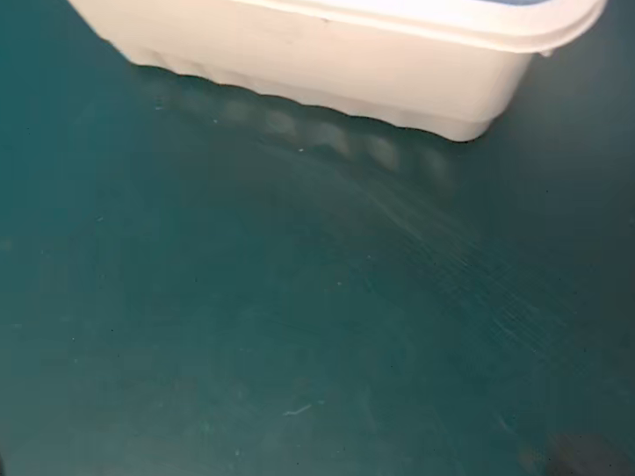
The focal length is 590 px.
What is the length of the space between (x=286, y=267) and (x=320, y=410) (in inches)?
2.90

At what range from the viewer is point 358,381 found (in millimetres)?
326

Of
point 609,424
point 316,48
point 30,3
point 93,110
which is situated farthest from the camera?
point 30,3

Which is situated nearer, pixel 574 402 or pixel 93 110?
pixel 574 402

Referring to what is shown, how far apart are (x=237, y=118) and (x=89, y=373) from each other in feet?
0.554

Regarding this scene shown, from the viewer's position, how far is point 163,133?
37.8 centimetres

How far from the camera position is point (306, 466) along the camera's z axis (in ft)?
1.033

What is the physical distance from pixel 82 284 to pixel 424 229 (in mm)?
205

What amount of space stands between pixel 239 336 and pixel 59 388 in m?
0.106

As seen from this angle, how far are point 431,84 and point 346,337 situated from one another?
13.3cm

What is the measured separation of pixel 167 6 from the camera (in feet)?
0.967

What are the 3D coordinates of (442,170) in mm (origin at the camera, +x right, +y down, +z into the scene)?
(73, -39, 357)

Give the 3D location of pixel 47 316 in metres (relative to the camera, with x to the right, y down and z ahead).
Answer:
(-0.162, 0.042, 0.347)

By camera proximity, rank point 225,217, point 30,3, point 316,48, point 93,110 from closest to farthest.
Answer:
point 316,48 < point 225,217 < point 93,110 < point 30,3

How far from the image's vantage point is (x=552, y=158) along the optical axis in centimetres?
35.5

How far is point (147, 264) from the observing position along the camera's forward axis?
0.352 metres

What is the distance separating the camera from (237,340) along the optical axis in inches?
13.22

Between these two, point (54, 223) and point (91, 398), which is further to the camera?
point (54, 223)

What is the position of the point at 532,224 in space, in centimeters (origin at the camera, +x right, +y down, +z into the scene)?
(11.8, -1.0, 34.4)

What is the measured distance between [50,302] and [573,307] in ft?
0.964

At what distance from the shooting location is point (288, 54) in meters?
0.302

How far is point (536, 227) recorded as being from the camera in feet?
1.128

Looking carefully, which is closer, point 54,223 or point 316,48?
point 316,48
